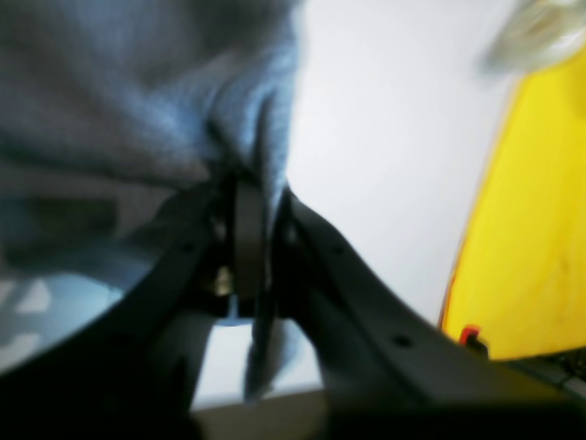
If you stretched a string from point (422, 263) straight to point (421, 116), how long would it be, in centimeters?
15.5 cm.
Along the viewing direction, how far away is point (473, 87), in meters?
0.336 m.
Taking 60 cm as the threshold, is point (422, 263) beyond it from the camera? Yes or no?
No.
